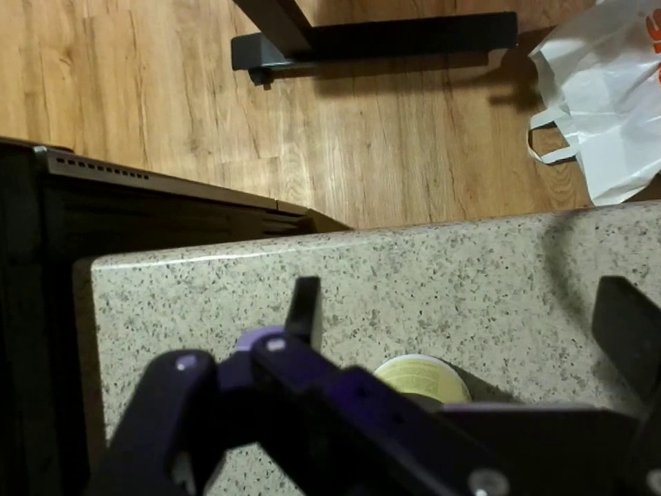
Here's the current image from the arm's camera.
Could you estimate how far the spot at x=580, y=461 is from the camera?
(a) 0.038 m (b) 0.056 m (c) 0.081 m
-> (c)
Is the spot at x=470, y=475 farther from the camera than the spot at x=18, y=450?
(a) Yes (b) No
-> (b)
Length of the straight line joining the spot at x=470, y=475 and the spot at x=576, y=215?
(a) 0.106 m (b) 0.156 m (c) 0.341 m (d) 0.231 m
-> (c)
